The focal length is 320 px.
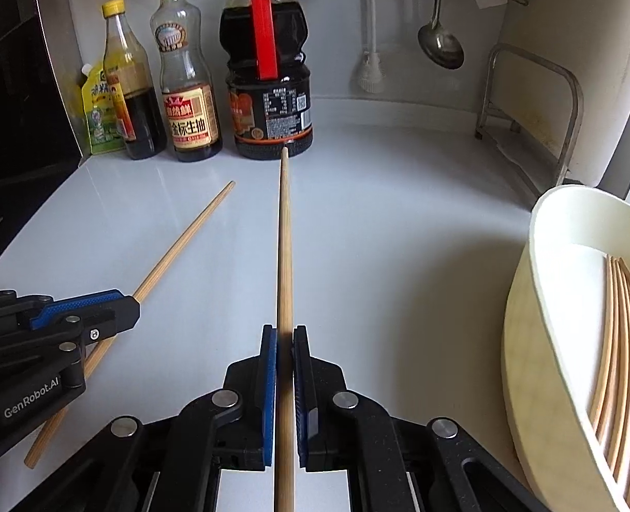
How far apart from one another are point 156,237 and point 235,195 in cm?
9.3

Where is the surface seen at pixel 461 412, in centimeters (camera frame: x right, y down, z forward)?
(9.1, 9.3, 16.1)

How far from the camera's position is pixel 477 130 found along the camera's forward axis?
44.3cm

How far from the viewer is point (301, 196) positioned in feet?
1.043

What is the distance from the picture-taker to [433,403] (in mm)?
168

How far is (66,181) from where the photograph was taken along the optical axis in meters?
0.385

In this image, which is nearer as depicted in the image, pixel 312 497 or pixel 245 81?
pixel 312 497

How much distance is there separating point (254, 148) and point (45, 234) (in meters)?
0.290

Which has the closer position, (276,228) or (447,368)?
(447,368)

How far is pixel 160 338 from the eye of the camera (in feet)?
0.654

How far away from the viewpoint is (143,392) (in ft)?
0.553

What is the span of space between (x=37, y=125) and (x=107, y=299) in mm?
502

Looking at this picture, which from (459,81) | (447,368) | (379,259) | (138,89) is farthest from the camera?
(459,81)

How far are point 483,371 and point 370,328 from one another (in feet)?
0.279

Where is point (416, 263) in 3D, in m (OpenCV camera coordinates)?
(0.083, 0.006, 0.250)

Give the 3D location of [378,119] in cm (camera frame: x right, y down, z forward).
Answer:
(10.2, -21.2, 45.7)

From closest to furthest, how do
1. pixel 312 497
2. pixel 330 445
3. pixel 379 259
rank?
1. pixel 330 445
2. pixel 312 497
3. pixel 379 259

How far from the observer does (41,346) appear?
79 mm

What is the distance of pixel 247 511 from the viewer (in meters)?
0.122

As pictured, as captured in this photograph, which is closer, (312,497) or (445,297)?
(312,497)

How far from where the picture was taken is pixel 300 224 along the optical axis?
286 millimetres

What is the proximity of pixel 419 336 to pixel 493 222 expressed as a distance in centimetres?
17.0

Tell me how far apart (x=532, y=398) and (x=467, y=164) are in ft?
1.112
